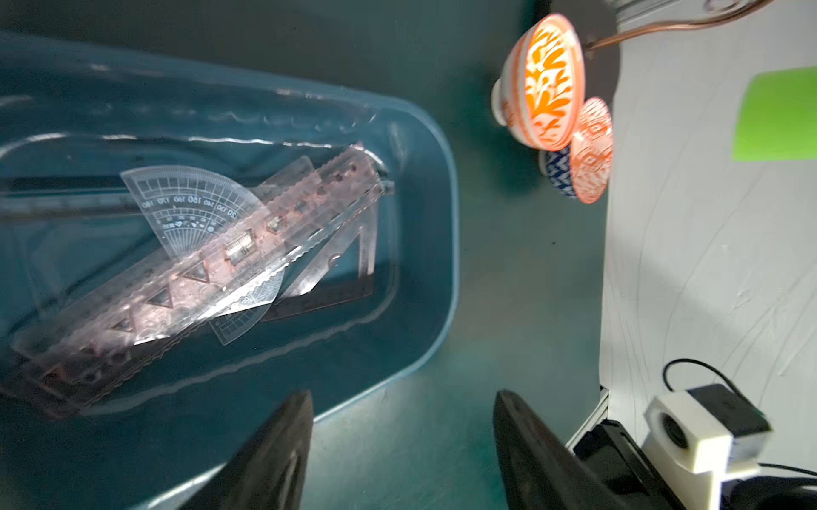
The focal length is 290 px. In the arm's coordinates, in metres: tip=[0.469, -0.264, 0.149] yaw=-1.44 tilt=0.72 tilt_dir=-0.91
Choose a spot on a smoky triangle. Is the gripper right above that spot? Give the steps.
Smoky triangle: pixel (326, 290)
Going straight down, the gripper lands at: (290, 304)
Gap right in the image ≈ 0.026 m
Gap up in the image ≈ 0.005 m
Image right, in the arm's axes = (cos(yaw), sin(yaw)) = (cos(-1.44), sin(-1.44)) = (0.130, -0.991)
Image up, in the arm's axes = (-sin(yaw), cos(yaw)) = (0.991, 0.130)
Move = gap right · image right + gap up · image up = 0.026 · (0.130, -0.991) + 0.005 · (0.991, 0.130) = (0.008, -0.025) m
Target = tip + move = (0.469, -0.264) + (0.008, -0.025) = (0.477, -0.289) m
Distance to move = √(0.008² + (-0.025)²) = 0.026 m
Lined up (within 0.02 m)? 0.026 ≥ 0.02, so no
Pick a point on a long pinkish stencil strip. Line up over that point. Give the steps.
Long pinkish stencil strip: pixel (221, 259)
Going straight down, the gripper lands at: (290, 304)
Gap right in the image ≈ -0.039 m
Gap up in the image ≈ 0.035 m
Image right, in the arm's axes = (cos(yaw), sin(yaw)) = (cos(-1.44), sin(-1.44)) = (0.130, -0.991)
Image up, in the arm's axes = (-sin(yaw), cos(yaw)) = (0.991, 0.130)
Move = gap right · image right + gap up · image up = -0.039 · (0.130, -0.991) + 0.035 · (0.991, 0.130) = (0.030, 0.043) m
Target = tip + move = (0.469, -0.264) + (0.030, 0.043) = (0.499, -0.221) m
Distance to move = √(0.030² + 0.043²) = 0.052 m
Lined up to begin with (within 0.02 m)? 0.052 ≥ 0.02, so no
